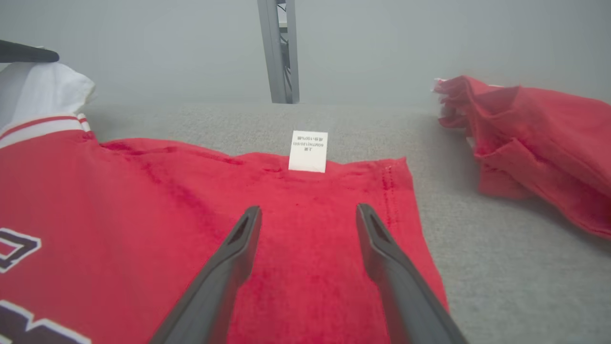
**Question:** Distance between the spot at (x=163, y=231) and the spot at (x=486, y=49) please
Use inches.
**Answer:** 23.7 in

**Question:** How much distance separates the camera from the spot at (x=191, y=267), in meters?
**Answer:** 0.113 m

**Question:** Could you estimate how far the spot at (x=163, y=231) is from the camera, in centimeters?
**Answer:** 12.9 cm

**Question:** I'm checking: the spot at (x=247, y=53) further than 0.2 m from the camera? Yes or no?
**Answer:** Yes

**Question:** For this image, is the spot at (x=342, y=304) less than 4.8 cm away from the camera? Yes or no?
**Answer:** No

